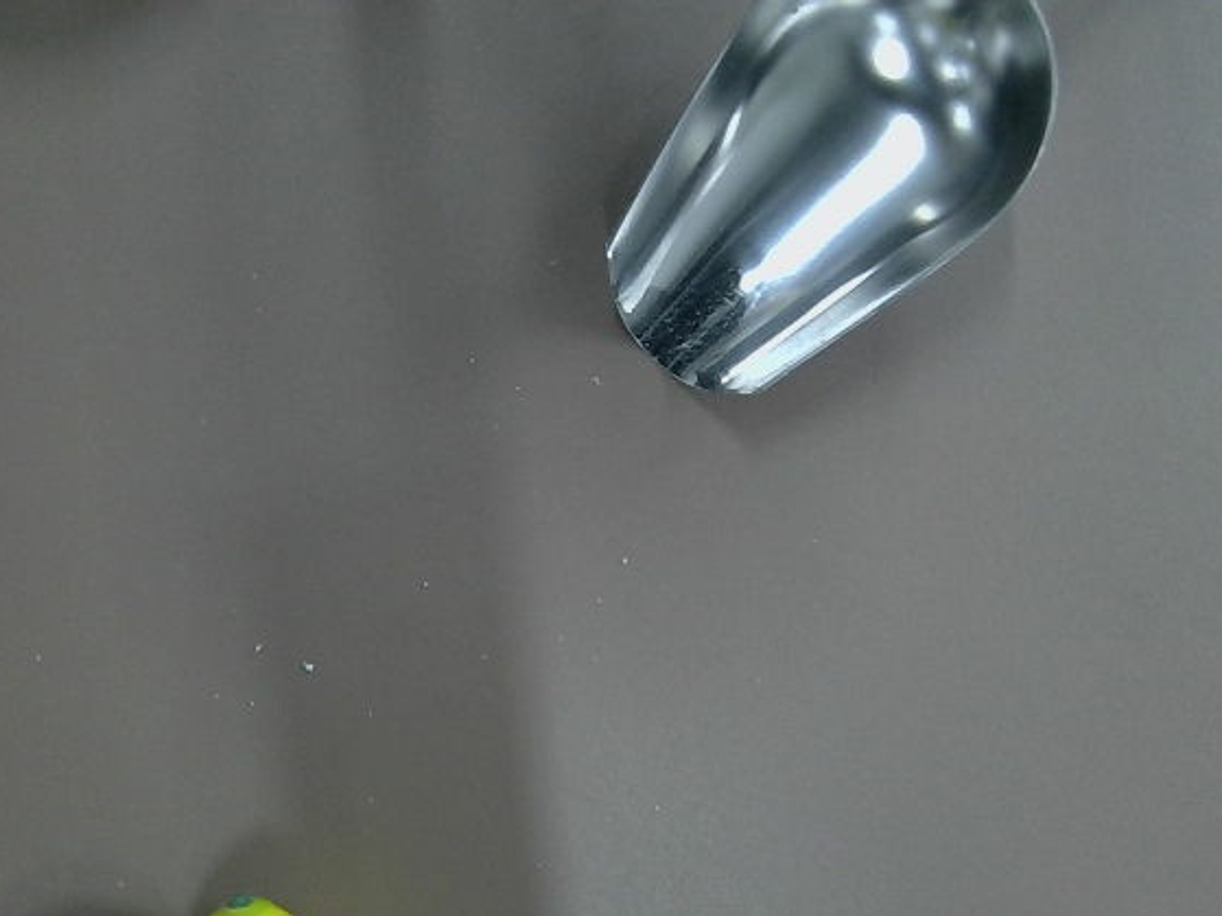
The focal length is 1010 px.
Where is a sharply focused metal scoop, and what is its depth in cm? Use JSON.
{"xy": [858, 136], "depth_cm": 31.3}
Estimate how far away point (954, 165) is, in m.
0.310
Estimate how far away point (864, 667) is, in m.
0.347
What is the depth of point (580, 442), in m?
0.351
